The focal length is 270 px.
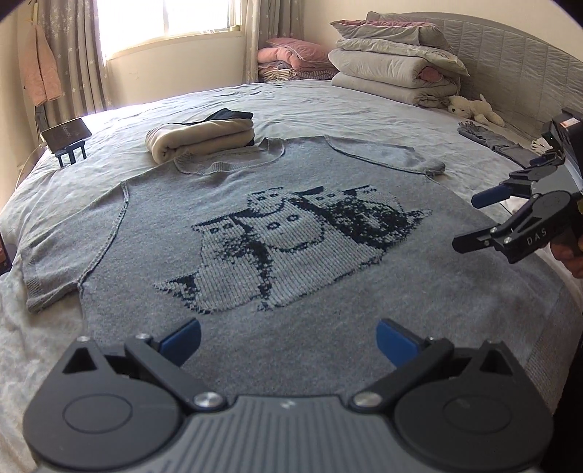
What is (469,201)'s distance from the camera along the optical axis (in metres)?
0.330

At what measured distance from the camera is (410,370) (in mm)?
72

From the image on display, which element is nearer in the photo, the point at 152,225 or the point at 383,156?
the point at 152,225

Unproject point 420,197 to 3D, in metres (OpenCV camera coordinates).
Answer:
(0.177, -0.078, 0.325)

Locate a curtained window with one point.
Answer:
[168, 22]

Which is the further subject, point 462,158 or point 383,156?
point 462,158

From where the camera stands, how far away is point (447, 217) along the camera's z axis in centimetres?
29.1

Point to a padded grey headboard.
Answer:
(510, 73)

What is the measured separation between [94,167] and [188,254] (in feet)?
1.395

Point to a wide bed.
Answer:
[328, 106]

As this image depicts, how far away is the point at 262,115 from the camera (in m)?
0.683

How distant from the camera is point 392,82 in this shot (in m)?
1.027

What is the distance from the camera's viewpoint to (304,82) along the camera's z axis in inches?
56.57

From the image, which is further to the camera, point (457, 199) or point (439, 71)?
point (439, 71)

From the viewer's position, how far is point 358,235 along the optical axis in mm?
260

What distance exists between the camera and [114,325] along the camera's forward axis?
0.587 ft

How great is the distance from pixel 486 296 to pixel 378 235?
0.122m

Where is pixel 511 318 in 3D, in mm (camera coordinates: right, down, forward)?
(184, 51, 163)

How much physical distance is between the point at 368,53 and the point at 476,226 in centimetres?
131.5

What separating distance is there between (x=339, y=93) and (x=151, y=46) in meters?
1.844
